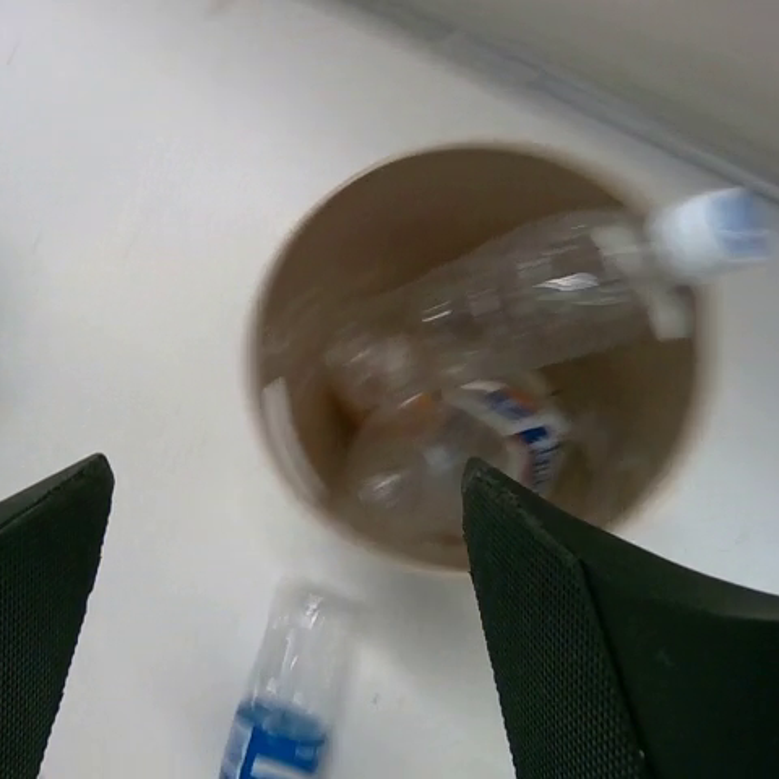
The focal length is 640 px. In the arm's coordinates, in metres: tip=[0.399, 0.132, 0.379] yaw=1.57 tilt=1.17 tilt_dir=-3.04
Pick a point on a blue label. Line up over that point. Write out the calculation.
Blue label: at (276, 742)
Where the gripper would land: (408, 546)
Offset right in the image ≈ -0.089 m
Offset up in the image ≈ -0.133 m
Image right, in the arm's axes = (cos(yaw), sin(yaw)) = (cos(1.57), sin(1.57)) = (0.001, 1.000)
Image up, in the arm's axes = (-sin(yaw), cos(yaw)) = (-1.000, 0.001)
Move = offset right × image right + offset up × image up = -0.089 × (0.001, 1.000) + (-0.133) × (-1.000, 0.001) = (0.133, -0.089) m
Target = tip + move = (0.399, 0.132) + (0.133, -0.089) = (0.532, 0.043) m
Length of the move = √(0.133² + (-0.089)²) = 0.160 m
Lined up to begin with (within 0.02 m)? 0.160 ≥ 0.02, so no
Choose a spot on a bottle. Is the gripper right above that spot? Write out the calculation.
Bottle: at (288, 713)
Where the gripper would land: (408, 546)
Offset right in the image ≈ -0.086 m
Offset up in the image ≈ -0.118 m
Image right, in the arm's axes = (cos(yaw), sin(yaw)) = (cos(1.57), sin(1.57)) = (0.001, 1.000)
Image up, in the arm's axes = (-sin(yaw), cos(yaw)) = (-1.000, 0.001)
Move = offset right × image right + offset up × image up = -0.086 × (0.001, 1.000) + (-0.118) × (-1.000, 0.001) = (0.118, -0.086) m
Target = tip + move = (0.399, 0.132) + (0.118, -0.086) = (0.517, 0.046) m
Length of the move = √(0.118² + (-0.086)²) = 0.146 m
Lined up (within 0.02 m)? 0.146 ≥ 0.02, so no
